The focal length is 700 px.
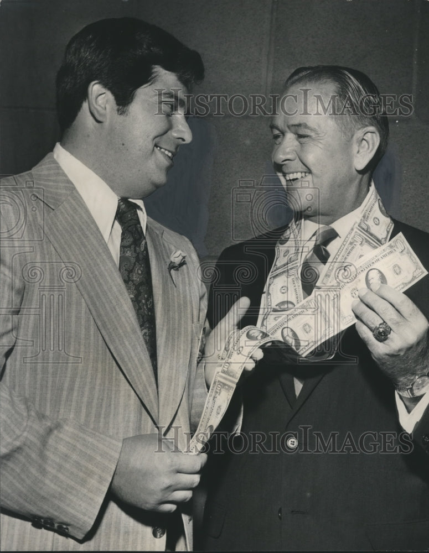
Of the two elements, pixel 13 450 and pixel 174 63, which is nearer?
pixel 13 450

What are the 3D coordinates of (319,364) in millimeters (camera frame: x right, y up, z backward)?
(350, -293, -2311)

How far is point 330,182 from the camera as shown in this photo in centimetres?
235

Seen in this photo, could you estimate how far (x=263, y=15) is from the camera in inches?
97.3

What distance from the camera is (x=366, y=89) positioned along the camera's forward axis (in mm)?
2414

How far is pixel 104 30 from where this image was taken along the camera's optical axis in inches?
91.7

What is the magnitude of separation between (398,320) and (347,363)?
8.7 inches

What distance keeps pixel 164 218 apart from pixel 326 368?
2.47 ft

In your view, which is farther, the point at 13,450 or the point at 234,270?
the point at 234,270

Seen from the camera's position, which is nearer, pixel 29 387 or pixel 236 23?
pixel 29 387

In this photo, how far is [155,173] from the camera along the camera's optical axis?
2332mm

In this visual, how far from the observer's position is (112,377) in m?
2.14

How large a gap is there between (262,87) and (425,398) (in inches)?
47.3

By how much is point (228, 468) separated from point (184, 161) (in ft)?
3.47

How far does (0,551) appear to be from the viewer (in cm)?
212

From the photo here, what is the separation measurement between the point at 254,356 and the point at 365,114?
0.91 meters

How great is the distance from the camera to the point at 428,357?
2.27 meters

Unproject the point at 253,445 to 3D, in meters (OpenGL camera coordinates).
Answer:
(0.13, -0.57, -2.33)

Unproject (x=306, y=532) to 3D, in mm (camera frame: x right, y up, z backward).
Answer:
(296, -826, -2242)

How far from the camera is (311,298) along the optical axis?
7.68 feet

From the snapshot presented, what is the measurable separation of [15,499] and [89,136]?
1.15 m
